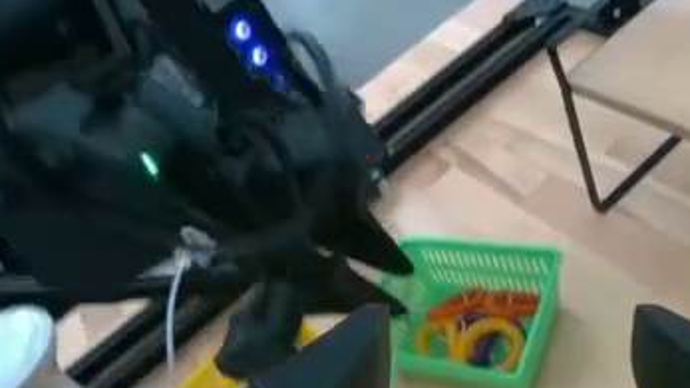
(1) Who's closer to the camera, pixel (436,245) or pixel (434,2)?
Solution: pixel (436,245)
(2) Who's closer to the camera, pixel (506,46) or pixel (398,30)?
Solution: pixel (506,46)
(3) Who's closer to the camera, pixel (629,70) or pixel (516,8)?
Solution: pixel (629,70)
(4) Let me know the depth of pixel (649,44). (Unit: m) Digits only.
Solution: 0.438
